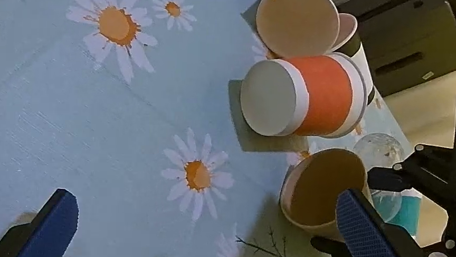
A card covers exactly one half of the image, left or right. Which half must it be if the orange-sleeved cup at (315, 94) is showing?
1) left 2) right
1
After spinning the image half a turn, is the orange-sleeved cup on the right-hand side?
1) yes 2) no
2
